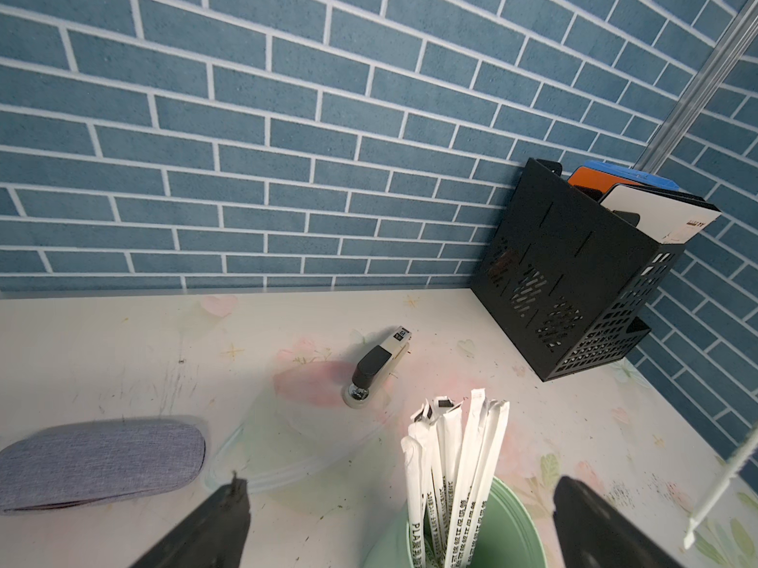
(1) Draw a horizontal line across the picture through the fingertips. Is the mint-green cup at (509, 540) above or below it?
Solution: Below.
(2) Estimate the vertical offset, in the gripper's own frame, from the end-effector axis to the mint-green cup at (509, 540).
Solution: 16.5 cm down.
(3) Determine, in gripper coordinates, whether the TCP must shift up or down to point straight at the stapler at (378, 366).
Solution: Down.
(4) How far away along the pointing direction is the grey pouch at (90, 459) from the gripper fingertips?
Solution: 14.5 cm.
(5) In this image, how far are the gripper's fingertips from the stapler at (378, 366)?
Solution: 33.6 cm.
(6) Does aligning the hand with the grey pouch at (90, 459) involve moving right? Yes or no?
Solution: No.
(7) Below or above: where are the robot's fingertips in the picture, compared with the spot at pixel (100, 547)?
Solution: Above.
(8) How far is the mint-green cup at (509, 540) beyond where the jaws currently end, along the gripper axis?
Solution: 7.7 cm.
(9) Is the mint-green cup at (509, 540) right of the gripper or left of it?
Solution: Right.
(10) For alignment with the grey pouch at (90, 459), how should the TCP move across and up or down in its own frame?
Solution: 28.6 cm left and 16.8 cm down.
